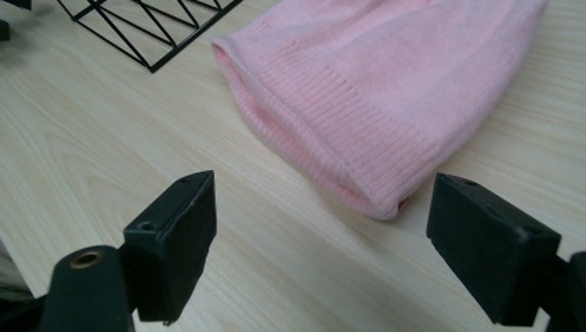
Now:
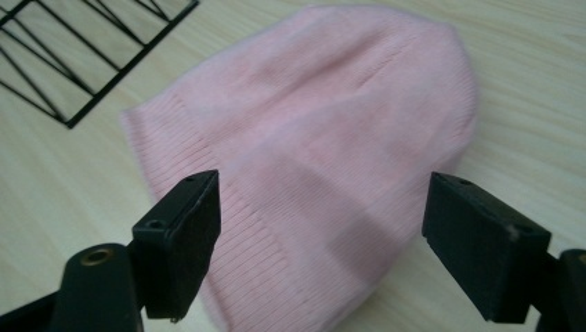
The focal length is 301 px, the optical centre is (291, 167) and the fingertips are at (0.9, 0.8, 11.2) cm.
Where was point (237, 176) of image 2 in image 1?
[333, 60]
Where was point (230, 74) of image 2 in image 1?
[313, 1]
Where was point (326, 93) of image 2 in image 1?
[400, 9]
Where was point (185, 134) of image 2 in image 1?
[279, 41]
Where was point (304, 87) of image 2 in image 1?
[381, 6]
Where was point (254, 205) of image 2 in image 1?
[351, 82]
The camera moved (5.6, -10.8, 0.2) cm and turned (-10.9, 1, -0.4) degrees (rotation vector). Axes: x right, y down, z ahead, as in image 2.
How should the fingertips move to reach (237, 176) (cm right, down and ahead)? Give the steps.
Same point in image 1: (333, 60)
Lens distortion: small
Corrected for the turn = (333, 60) rotated by (10.9, -1, 0.4) degrees = (332, -9)
Parallax in y = -9 - 176 = -185 px
Pixels from centre = -9 - 167 = -176 px
Depth = (focal length * move down - pixels from centre * move ahead) / parallax = (301 * (-10.8) - (-176) * 0.2) / (-185) = (-3250.8 - (-35.2)) / (-185) = -3215.6 / (-185) = 17.4 cm
Right of the camera = (x - centre x) * depth / focal length = (237 - 291) * 17.4 / 301 = -3.1 cm
Down from the camera = (y - centre y) * depth / focal length = (176 - 167) * 17.4 / 301 = 0.5 cm
From the fingertips = (right, down, depth) - fingertips = (-3.1, 0.5, 17.4) - (0.9, 0.8, 11.2) = (-4.0, -0.3, 6.2) cm
Between the fingers? no
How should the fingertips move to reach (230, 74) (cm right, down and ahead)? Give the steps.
Same point in image 1: (313, 1)
Lens distortion: small
Corrected for the turn = (313, 1) rotated by (10.9, -1, 0.4) degrees = (312, -83)
Parallax in y = -83 - 74 = -157 px
Pixels from centre = -83 - 167 = -250 px
Depth = (focal length * move down - pixels from centre * move ahead) / parallax = (301 * (-10.8) - (-250) * 0.2) / (-157) = (-3250.8 - (-50)) / (-157) = -3200.8 / (-157) = 20.4 cm
Right of the camera = (x - centre x) * depth / focal length = (230 - 291) * 20.4 / 301 = -4.1 cm
Down from the camera = (y - centre y) * depth / focal length = (74 - 167) * 20.4 / 301 = -6.3 cm
From the fingertips = (right, down, depth) - fingertips = (-4.1, -6.3, 20.4) - (0.9, 0.8, 11.2) = (-5.0, -7.1, 9.2) cm
Between the fingers? no
